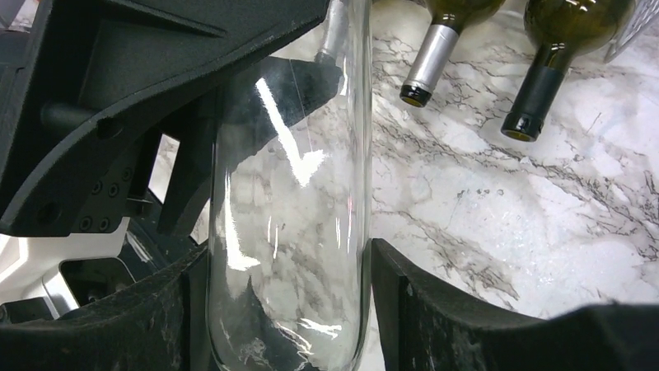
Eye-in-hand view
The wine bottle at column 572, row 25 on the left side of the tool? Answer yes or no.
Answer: No
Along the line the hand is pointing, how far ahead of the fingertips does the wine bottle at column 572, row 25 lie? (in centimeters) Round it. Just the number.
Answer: 20
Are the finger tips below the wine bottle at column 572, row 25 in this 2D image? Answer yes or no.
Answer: Yes
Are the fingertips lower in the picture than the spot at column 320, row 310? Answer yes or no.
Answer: No
